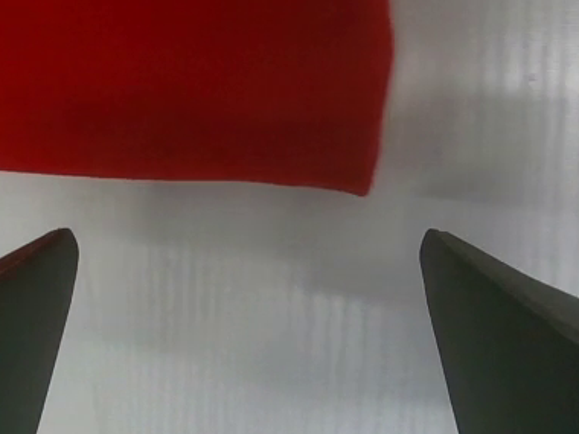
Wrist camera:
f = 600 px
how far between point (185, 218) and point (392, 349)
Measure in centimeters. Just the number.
7.2
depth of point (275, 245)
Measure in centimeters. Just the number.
17.6
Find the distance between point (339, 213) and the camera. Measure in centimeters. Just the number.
16.9
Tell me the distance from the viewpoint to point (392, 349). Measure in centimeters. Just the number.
17.7
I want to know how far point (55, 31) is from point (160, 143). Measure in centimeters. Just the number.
4.5
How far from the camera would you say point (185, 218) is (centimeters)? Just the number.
17.9
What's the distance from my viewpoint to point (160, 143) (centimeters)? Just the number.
17.2
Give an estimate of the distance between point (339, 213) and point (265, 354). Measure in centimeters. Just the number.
5.0
